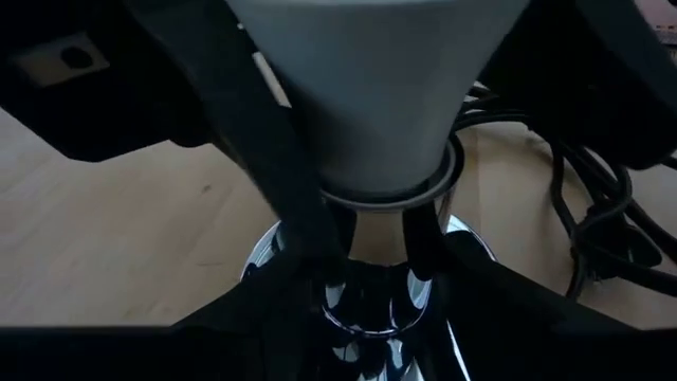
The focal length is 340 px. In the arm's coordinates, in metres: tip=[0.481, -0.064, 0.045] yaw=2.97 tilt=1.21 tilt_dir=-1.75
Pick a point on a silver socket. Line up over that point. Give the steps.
Silver socket: at (364, 307)
Where the gripper would land: (367, 311)
Error right in the picture ≈ -0.003 m
Error up in the picture ≈ -0.017 m
Picture right, in the arm's axes = (cos(yaw), sin(yaw)) = (cos(2.97), sin(2.97)) = (-0.985, 0.171)
Picture up, in the arm's axes = (-sin(yaw), cos(yaw)) = (-0.171, -0.985)
Move = error right * picture right + error up * picture up = -0.003 * (-0.985, 0.171) + (-0.017) * (-0.171, -0.985) = (0.006, 0.016) m
Goal = tip + move = (0.481, -0.064) + (0.006, 0.016) = (0.487, -0.048) m
Length of the move = sqrt(0.006^2 + 0.016^2) = 0.017 m
Lined up already (within 0.02 m)? 0.017 < 0.02, so yes
